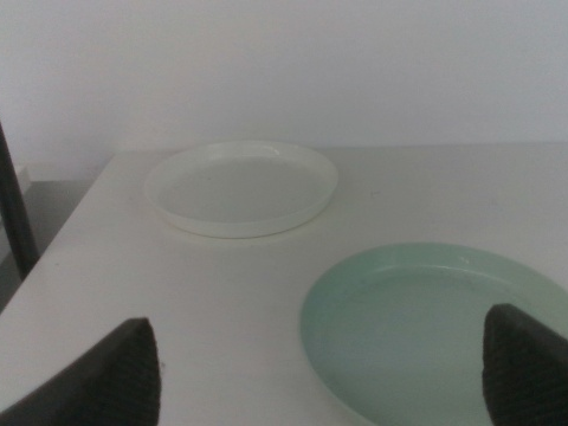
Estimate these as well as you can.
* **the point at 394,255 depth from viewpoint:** 43.2 cm
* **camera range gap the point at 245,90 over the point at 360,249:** 17.2 cm
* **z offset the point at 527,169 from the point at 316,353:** 24.8 cm
